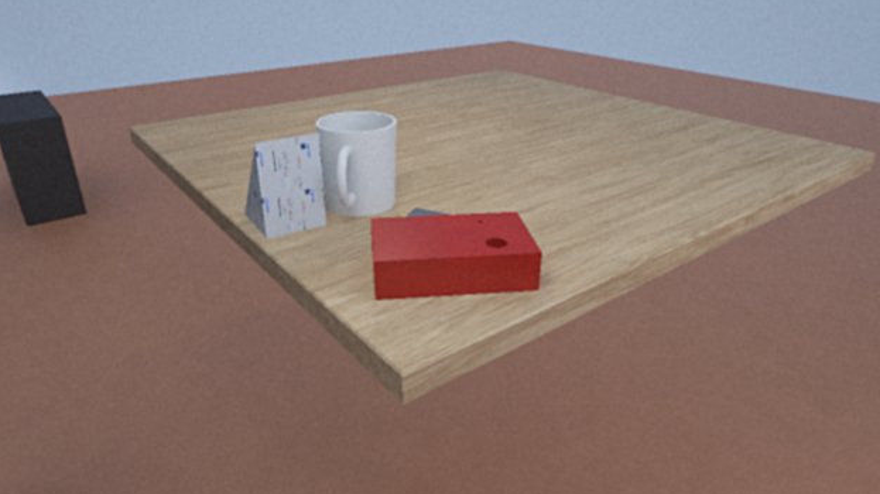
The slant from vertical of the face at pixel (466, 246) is 90°.
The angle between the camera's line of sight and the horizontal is 27°.
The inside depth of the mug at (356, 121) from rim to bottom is 3.8 inches.
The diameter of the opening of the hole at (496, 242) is 0.8 inches.
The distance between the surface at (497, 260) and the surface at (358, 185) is 8.6 inches.
